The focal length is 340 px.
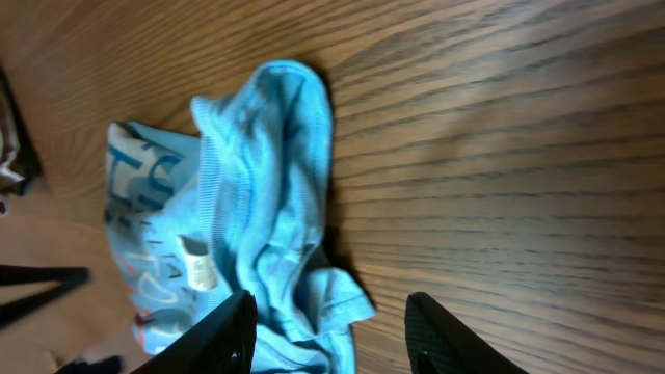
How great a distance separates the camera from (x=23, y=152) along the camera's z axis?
1.520 ft

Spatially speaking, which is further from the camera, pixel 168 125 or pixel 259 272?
pixel 168 125

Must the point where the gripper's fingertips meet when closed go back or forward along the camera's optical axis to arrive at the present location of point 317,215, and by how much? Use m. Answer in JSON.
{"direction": "forward", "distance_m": 0.091}

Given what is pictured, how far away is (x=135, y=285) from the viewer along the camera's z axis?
0.279 metres

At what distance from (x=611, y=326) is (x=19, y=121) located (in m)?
0.638

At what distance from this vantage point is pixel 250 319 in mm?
92

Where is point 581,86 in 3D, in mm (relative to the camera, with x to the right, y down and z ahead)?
(88, -34, 116)

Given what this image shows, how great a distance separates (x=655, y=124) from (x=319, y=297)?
175 millimetres

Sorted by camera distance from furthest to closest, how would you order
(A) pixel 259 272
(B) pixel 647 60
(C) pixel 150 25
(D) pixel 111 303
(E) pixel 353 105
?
(D) pixel 111 303 → (C) pixel 150 25 → (A) pixel 259 272 → (E) pixel 353 105 → (B) pixel 647 60

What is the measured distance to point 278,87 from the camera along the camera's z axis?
0.561 ft

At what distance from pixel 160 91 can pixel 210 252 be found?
5.55 inches

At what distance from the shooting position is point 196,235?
0.206 metres

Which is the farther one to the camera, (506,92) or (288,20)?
(288,20)

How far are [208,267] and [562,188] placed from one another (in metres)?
0.188

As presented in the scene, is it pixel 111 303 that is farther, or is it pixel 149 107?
pixel 111 303

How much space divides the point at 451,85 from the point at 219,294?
0.606 ft

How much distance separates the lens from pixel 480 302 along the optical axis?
16.8 centimetres

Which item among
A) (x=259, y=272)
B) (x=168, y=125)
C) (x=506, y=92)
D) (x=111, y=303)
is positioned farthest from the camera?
(x=111, y=303)

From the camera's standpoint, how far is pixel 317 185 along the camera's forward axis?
187 millimetres

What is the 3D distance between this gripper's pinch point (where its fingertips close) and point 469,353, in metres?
0.044

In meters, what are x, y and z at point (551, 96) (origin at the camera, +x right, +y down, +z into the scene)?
(0.081, -0.033, 0.122)

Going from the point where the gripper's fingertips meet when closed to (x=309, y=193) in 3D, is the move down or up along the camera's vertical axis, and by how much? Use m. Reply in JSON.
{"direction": "up", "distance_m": 0.030}

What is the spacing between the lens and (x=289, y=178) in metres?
0.182

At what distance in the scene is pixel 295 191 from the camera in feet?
0.593

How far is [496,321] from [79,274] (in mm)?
295

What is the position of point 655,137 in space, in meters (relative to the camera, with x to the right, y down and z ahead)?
(0.108, -0.016, 0.110)

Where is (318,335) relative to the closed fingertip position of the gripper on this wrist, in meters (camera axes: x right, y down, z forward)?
(-0.007, 0.062, 0.123)
